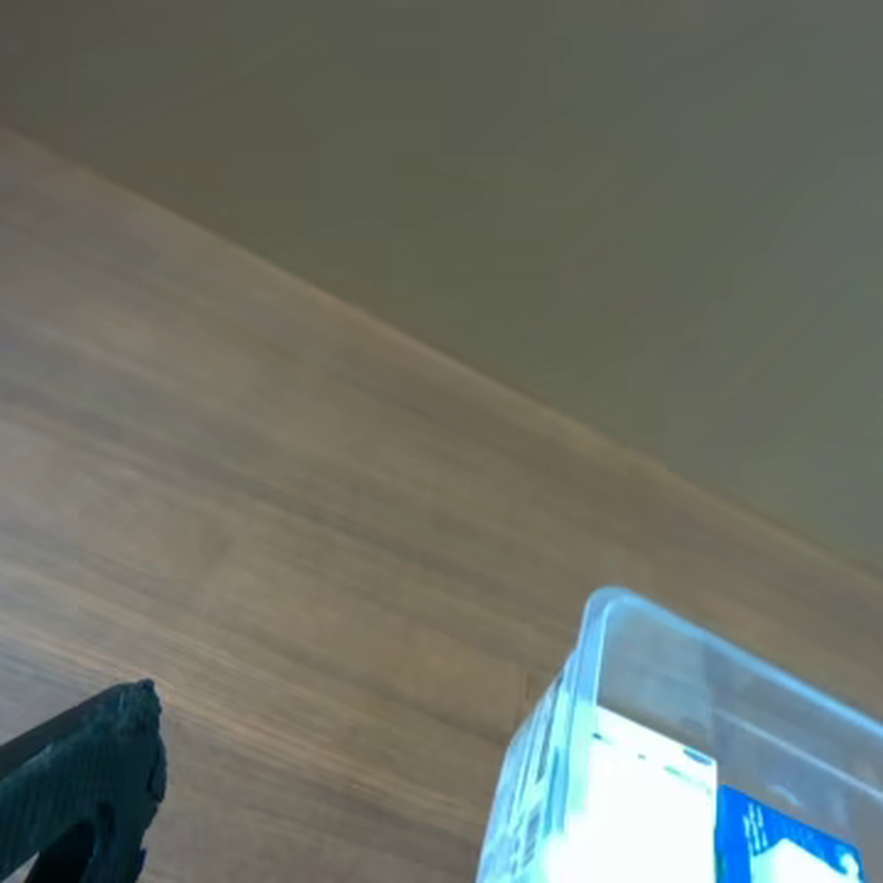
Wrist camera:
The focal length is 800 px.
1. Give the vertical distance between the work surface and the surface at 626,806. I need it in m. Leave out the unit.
0.044
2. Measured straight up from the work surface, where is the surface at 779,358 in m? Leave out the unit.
0.130
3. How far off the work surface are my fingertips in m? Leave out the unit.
0.218
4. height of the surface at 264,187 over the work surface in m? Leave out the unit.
0.053
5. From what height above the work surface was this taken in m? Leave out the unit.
0.288
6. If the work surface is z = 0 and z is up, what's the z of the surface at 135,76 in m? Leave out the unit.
0.081
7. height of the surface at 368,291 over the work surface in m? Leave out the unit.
0.018
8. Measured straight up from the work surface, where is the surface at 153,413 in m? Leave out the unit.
0.000
